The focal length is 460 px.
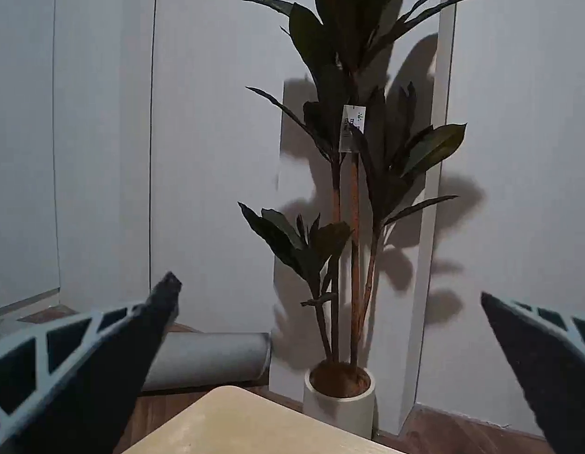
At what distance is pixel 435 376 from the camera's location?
5.137 feet

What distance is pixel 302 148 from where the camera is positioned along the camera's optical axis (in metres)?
1.435

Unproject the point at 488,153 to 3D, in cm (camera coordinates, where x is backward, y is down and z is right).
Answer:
(-133.1, -22.0, 60.2)

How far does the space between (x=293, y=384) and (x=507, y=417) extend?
74.0cm

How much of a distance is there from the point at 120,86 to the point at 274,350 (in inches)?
47.57

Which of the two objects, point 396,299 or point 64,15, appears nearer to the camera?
point 396,299

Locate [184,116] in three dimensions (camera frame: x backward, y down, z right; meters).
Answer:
(-1.903, -0.457, -0.465)

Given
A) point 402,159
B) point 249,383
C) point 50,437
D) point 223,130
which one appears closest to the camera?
point 50,437

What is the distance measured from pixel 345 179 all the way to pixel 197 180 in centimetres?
84.6

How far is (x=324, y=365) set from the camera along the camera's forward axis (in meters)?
1.418

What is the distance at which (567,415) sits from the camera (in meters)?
0.075

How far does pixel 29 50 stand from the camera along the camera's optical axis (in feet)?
6.074

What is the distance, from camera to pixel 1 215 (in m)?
1.927

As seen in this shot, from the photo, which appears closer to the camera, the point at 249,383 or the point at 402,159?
the point at 402,159

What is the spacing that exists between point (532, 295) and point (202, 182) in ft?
4.380

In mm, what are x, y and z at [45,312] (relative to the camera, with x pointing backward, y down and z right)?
(-2179, 418, -1179)

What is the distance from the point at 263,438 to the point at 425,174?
1.000 metres

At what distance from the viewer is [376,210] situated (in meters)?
1.254

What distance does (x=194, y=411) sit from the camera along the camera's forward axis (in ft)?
1.392

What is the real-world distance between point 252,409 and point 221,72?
1574 millimetres

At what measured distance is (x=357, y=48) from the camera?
3.542ft

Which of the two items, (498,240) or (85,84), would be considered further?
(85,84)

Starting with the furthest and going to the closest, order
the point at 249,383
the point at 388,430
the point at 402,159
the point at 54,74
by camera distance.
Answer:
the point at 54,74 → the point at 249,383 → the point at 388,430 → the point at 402,159
